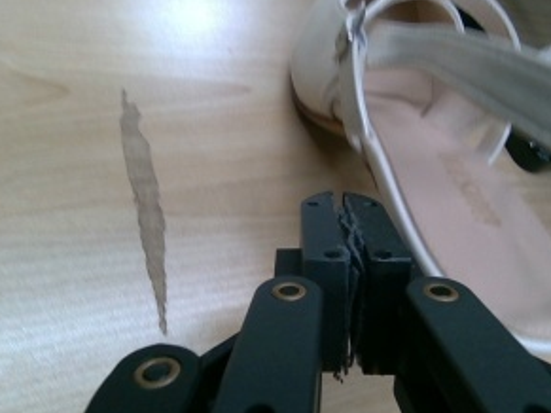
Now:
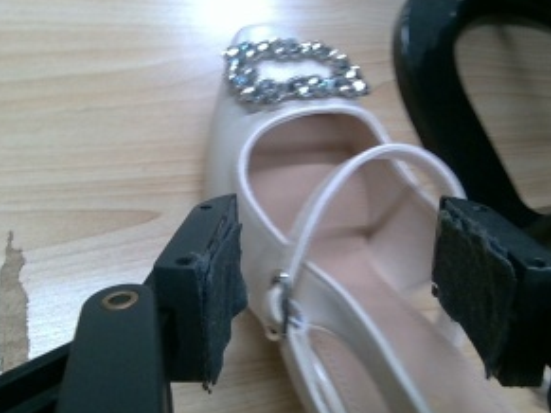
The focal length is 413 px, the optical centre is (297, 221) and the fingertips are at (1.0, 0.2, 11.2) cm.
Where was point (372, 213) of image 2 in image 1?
[432, 93]
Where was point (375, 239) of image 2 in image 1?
[430, 112]
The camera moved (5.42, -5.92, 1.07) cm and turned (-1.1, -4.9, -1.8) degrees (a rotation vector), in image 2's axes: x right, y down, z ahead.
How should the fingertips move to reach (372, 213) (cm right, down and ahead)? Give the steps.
In image 1: (432, 93)
Lens distortion: small
With the camera's turn undone = (432, 93) rotated by (1.1, 4.9, 1.8) degrees = (478, 85)
Disparity in y = 85 - 213 = -128 px
Pixels from centre = 85 - 221 = -136 px
Depth = (focal length · move down - pixels from centre · move ahead) / disparity = (413 · (-5.92) - (-136) · 1.07) / (-128) = (-2444.96 - (-145.52)) / (-128) = -2299.44 / (-128) = 18.0 cm
Right of the camera = (x - centre x) · depth / focal length = (372 - 297) · 18.0 / 413 = 3.3 cm
Down from the camera = (y - centre y) · depth / focal length = (213 - 221) · 18.0 / 413 = -0.3 cm
From the fingertips = (right, down, depth) - fingertips = (3.3, -0.3, 18.0) - (1.0, 0.2, 11.2) = (2.3, -0.5, 6.8) cm
Between the fingers? no
